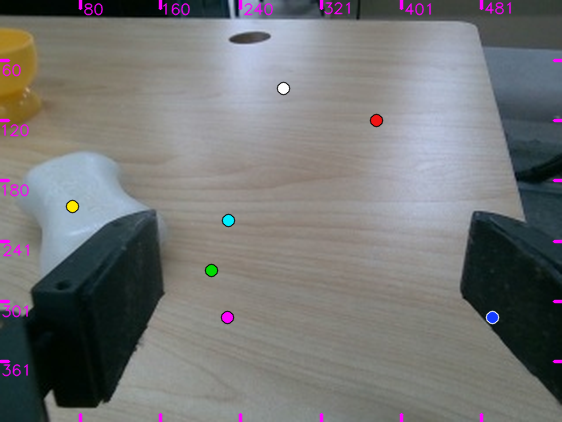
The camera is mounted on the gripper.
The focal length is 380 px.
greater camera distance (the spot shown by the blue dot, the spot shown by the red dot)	spot shown by the red dot
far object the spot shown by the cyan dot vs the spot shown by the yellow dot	spot shown by the cyan dot
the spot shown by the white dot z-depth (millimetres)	325
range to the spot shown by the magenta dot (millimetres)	151
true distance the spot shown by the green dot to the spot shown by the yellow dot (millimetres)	65
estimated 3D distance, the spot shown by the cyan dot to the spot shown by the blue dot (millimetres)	135
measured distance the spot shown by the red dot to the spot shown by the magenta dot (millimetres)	181
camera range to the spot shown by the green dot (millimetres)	170
